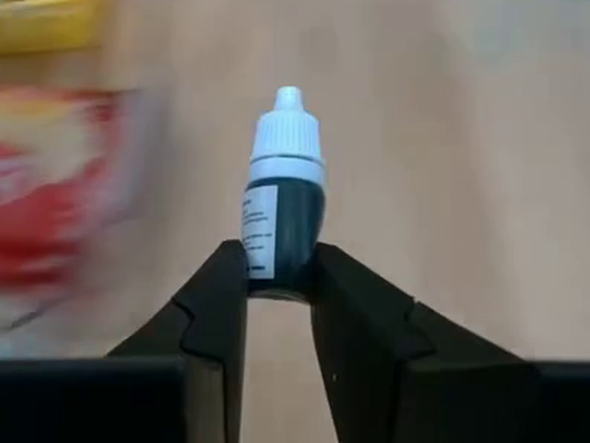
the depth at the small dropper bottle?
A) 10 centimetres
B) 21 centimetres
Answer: A) 10 centimetres
